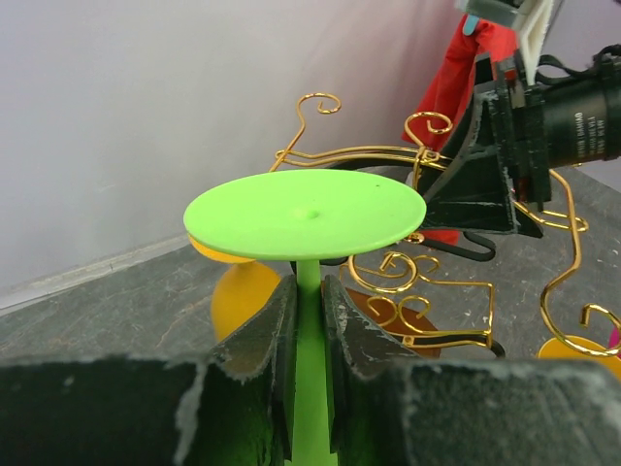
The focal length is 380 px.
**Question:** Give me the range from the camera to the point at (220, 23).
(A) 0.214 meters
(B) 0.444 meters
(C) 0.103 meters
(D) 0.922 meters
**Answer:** B

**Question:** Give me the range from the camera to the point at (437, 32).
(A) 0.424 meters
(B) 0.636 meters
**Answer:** B

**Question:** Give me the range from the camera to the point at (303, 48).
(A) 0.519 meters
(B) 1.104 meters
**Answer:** A

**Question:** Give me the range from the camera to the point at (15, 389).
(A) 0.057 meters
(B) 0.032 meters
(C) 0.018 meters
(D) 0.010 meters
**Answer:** B

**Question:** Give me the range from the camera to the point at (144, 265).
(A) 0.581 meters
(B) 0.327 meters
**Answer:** A

